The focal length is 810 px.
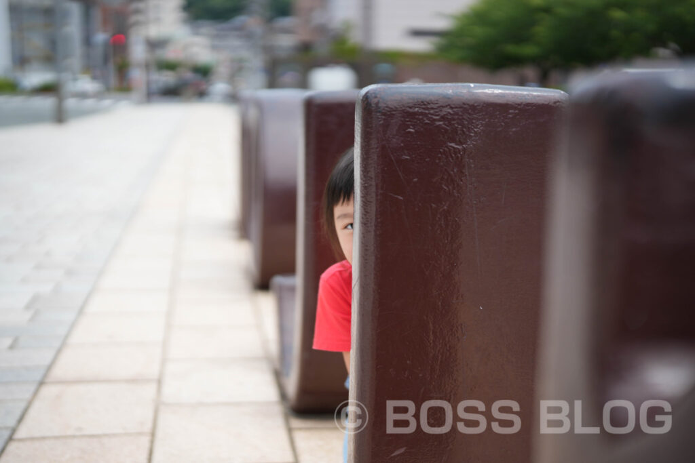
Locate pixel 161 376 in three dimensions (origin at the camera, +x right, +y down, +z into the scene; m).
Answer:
(-0.85, 0.66, 3.69)

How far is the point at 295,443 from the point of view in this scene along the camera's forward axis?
2979mm

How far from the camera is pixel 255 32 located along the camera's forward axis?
191ft

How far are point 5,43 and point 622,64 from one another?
1636 inches

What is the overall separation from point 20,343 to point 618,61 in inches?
1098

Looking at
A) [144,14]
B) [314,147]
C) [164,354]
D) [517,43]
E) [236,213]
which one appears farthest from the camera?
[144,14]

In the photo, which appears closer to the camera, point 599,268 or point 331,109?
point 599,268

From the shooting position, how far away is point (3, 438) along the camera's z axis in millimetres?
2938

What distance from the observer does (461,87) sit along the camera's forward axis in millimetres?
1908

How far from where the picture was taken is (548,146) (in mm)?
1967

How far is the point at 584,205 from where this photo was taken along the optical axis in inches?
37.3

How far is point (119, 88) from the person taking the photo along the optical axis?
229 feet

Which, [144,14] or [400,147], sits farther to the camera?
[144,14]

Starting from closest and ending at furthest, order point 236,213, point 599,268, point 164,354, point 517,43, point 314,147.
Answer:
point 599,268 < point 314,147 < point 164,354 < point 236,213 < point 517,43

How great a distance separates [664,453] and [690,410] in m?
0.06

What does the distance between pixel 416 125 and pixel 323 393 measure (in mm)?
1598

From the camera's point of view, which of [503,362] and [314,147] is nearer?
[503,362]

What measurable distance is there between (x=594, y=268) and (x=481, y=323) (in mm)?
1049

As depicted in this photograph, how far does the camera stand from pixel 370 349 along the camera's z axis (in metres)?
1.95

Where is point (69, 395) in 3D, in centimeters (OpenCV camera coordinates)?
(-117, 69, 341)

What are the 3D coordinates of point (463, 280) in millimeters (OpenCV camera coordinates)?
(282, 121, 1963)

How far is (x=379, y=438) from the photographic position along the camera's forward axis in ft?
6.60

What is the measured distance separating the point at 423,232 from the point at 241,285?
3.81 metres
